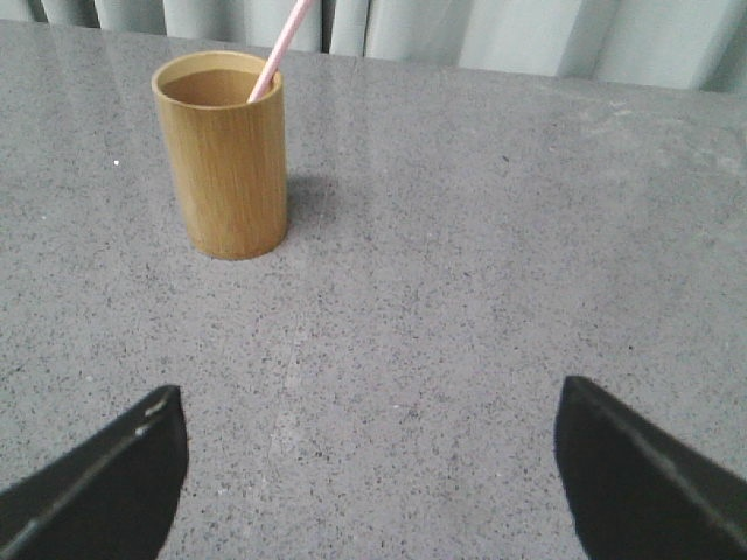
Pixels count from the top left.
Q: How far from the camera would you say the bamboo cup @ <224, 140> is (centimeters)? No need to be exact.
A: 36
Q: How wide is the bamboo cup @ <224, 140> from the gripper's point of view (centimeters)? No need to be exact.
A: 8
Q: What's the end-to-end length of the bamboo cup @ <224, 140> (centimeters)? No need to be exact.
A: 15
